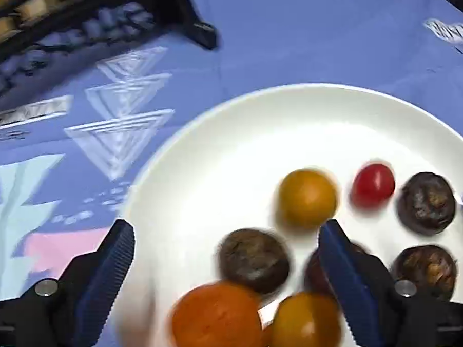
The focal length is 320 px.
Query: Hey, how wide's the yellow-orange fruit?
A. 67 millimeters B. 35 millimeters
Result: B
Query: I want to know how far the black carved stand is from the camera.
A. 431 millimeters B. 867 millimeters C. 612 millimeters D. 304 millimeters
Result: D
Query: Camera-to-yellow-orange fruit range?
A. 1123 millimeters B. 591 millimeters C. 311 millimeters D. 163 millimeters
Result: D
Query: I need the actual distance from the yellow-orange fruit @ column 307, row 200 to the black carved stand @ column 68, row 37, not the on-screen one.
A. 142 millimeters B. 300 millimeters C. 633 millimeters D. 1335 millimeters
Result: B
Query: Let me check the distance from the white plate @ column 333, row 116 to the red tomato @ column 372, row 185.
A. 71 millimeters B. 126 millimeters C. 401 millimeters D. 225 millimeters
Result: A
